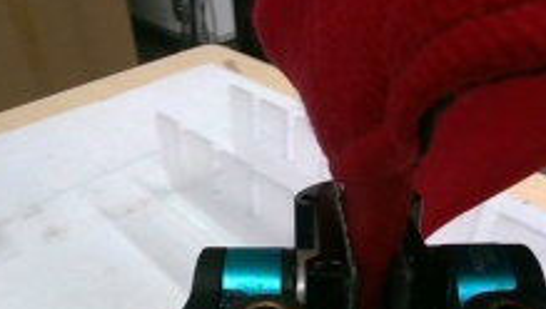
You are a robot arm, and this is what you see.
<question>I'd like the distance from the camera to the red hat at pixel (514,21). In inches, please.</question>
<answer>Roughly 2.2 inches</answer>
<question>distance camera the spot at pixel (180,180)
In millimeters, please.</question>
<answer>Roughly 402 millimeters</answer>
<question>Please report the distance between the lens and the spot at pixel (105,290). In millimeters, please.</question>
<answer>Roughly 334 millimeters</answer>
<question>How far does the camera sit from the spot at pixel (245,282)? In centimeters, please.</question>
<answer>Roughly 8.6 centimeters</answer>
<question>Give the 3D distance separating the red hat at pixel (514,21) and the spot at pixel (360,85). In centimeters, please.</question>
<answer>Roughly 2.7 centimeters</answer>
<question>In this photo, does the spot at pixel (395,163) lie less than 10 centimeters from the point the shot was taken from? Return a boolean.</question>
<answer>True</answer>
